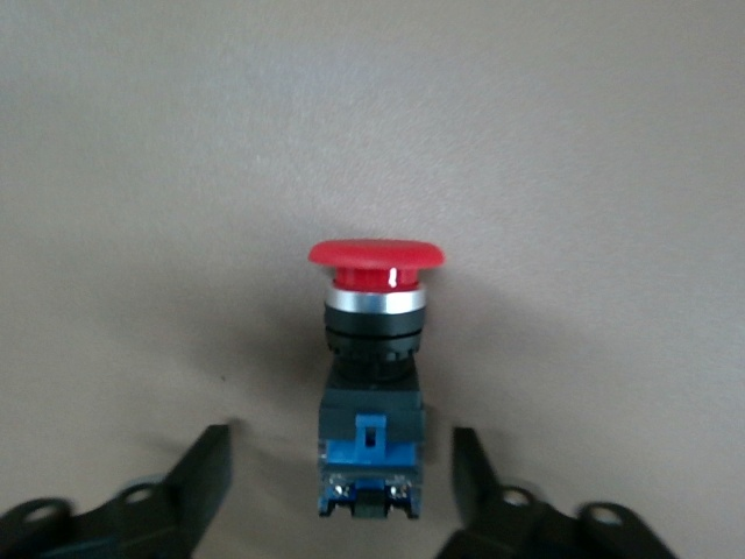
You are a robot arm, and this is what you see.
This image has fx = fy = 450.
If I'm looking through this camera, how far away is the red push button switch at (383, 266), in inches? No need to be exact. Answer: 5 inches
